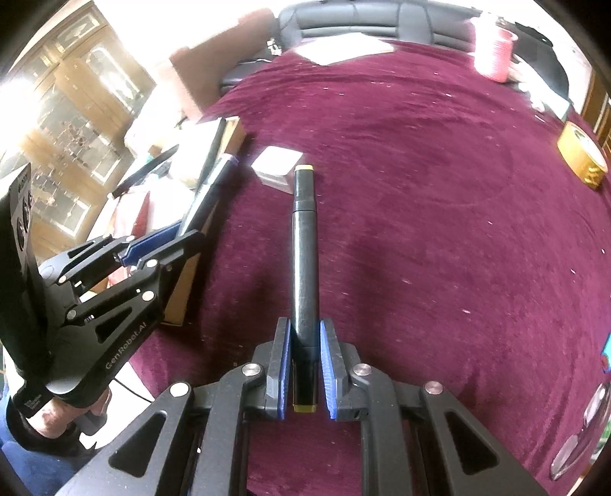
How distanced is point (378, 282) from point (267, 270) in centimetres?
10.5

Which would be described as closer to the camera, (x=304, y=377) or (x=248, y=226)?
(x=304, y=377)

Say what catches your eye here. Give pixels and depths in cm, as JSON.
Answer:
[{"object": "yellow marker", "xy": [304, 260], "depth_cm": 12.1}]

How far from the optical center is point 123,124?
1.91 meters

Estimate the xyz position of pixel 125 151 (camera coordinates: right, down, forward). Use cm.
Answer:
(-226.2, -142.1, 210.9)

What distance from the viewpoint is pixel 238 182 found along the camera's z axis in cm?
28.7

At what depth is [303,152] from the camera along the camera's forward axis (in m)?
0.28

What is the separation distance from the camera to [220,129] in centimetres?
23.8

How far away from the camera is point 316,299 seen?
0.385 ft

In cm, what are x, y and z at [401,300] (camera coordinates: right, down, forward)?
(8.4, 3.2, 18.3)

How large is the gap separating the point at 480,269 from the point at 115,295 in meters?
0.27

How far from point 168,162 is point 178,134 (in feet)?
0.36

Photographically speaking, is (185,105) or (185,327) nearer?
(185,327)

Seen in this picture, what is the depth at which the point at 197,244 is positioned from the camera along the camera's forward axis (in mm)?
153

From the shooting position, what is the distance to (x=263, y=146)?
0.998ft

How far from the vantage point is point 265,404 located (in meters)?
0.06

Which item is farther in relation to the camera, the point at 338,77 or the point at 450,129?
the point at 338,77

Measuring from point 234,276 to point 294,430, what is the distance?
0.16 meters
